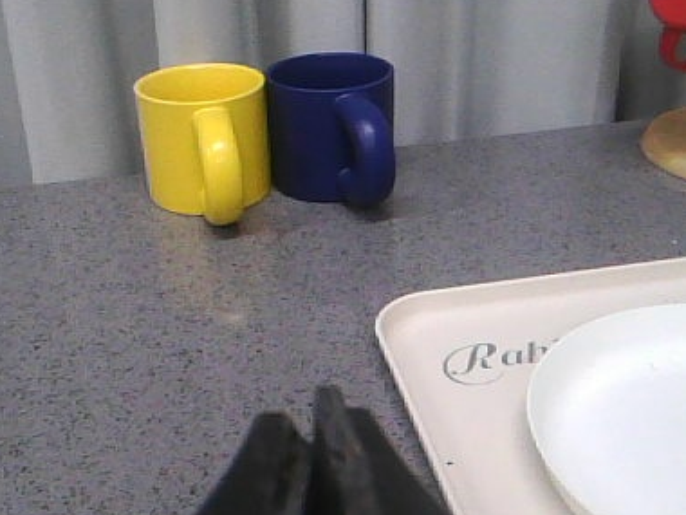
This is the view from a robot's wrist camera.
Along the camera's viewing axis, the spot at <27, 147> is 26 in out.
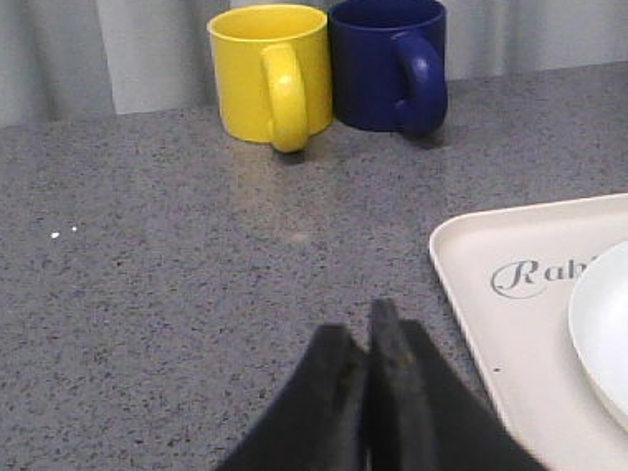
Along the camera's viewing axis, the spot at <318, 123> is 24 in out.
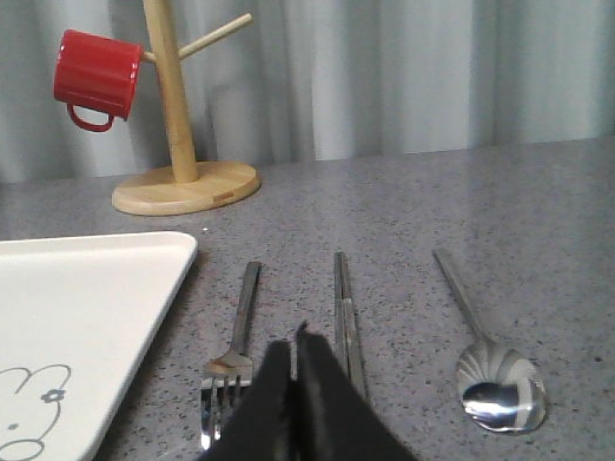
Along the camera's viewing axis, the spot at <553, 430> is 10 in out.
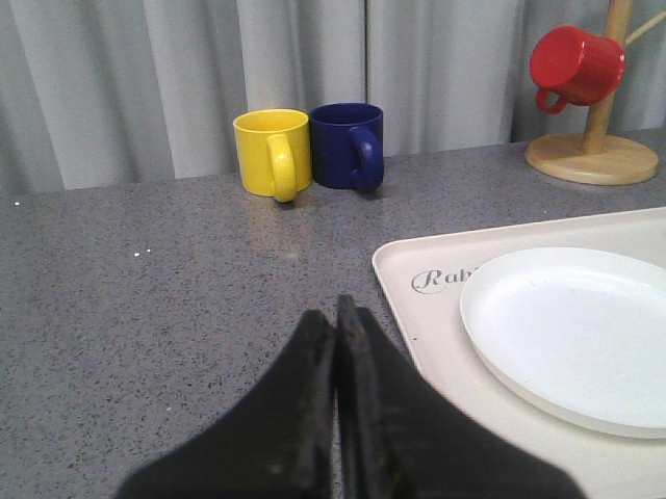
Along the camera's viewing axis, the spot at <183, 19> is 23 in out.
